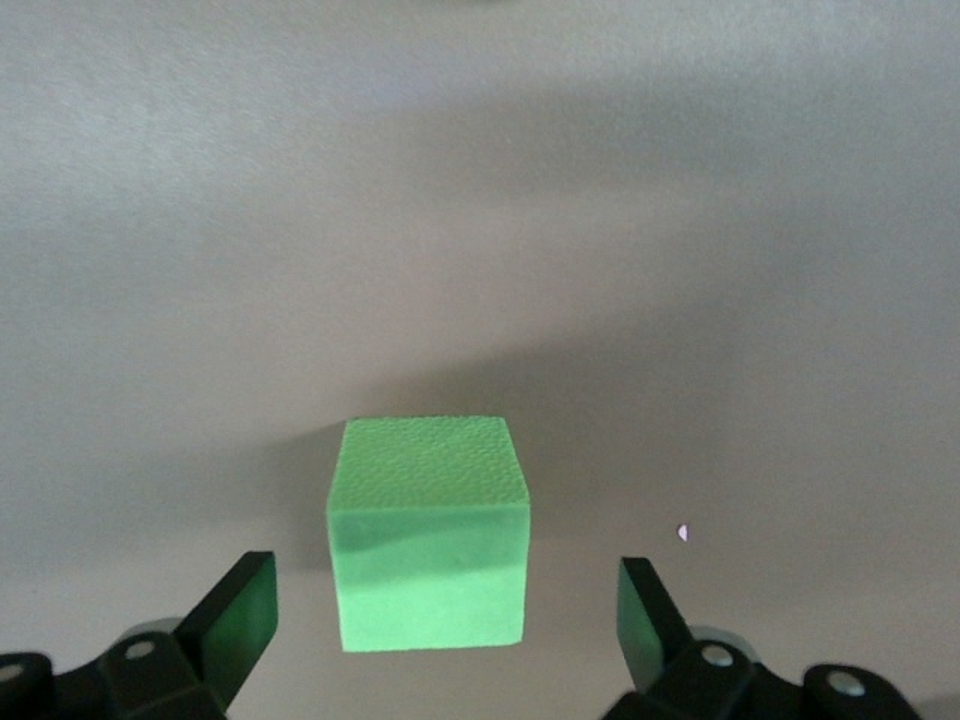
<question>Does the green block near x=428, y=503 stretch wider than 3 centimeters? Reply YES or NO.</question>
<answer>YES</answer>
